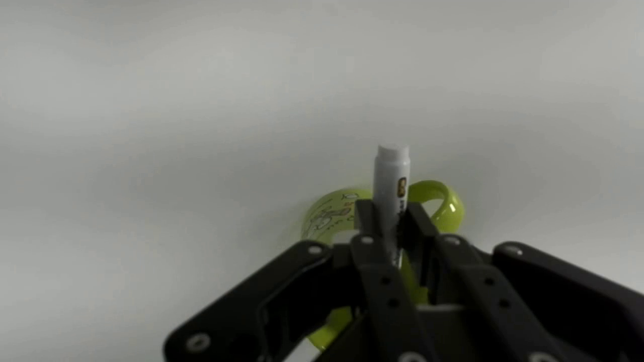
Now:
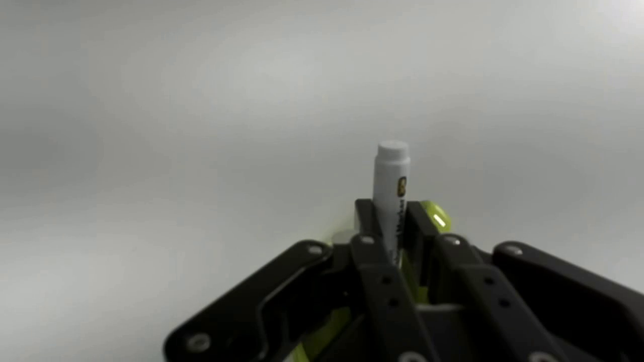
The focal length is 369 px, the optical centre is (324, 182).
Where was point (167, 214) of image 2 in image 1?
[212, 124]
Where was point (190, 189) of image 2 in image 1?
[236, 106]
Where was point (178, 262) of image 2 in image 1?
[215, 169]
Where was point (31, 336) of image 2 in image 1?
[89, 199]
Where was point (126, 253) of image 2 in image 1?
[172, 150]
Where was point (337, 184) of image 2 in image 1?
[373, 132]
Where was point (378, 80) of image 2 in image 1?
[443, 34]
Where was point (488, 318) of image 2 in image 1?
on the gripper
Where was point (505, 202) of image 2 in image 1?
[529, 185]
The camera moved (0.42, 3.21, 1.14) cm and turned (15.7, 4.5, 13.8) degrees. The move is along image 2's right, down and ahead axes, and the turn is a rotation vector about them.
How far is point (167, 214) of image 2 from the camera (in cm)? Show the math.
Match in image 1: (212, 124)
Lens distortion: small
Without the rotation = (212, 124) rotated by (-15.7, -4.5, -13.8) degrees = (180, 258)
Shift in y = 258 - 214 = 44 px
Pixels from centre = 258 - 182 = 76 px
Depth = (focal length * move down - pixels from centre * move ahead) / shift = (369 * 3.21 - 76 * 1.14) / 44 = (1184.49 - 86.64) / 44 = 1097.85 / 44 = 25.0 cm
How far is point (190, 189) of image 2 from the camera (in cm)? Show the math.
Match in image 1: (236, 106)
Lens distortion: small
Without the rotation = (236, 106) rotated by (-15.7, -4.5, -13.8) degrees = (202, 234)
Shift in y = 234 - 189 = 45 px
Pixels from centre = 234 - 182 = 52 px
Depth = (focal length * move down - pixels from centre * move ahead) / shift = (369 * 3.21 - 52 * 1.14) / 45 = (1184.49 - 59.28) / 45 = 1125.21 / 45 = 25.0 cm
